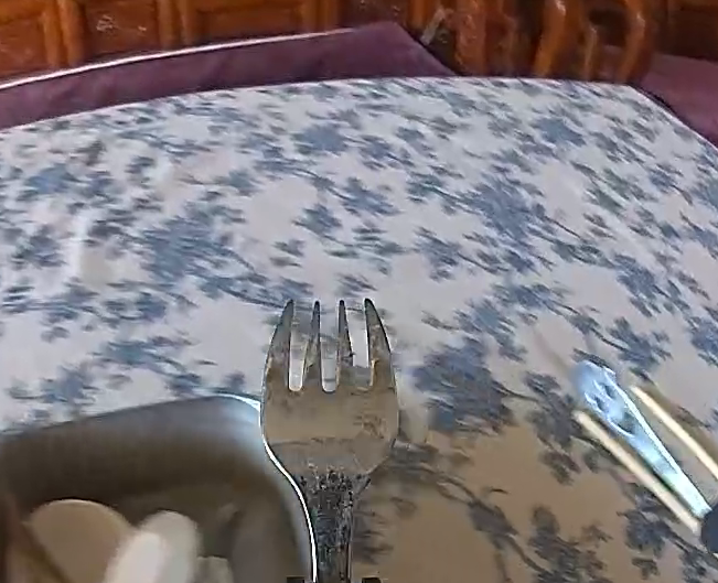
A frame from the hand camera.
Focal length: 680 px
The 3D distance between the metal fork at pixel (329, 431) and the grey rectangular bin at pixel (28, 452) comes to 14.9 cm.
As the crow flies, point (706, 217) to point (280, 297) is 37.4 cm.
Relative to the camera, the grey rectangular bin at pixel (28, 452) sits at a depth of 23.8 cm.
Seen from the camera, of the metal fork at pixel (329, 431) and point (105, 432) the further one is point (105, 432).
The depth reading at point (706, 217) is 52.8 cm.
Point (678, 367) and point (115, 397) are 31.6 cm apart.
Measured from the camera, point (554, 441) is 31.7 cm away.
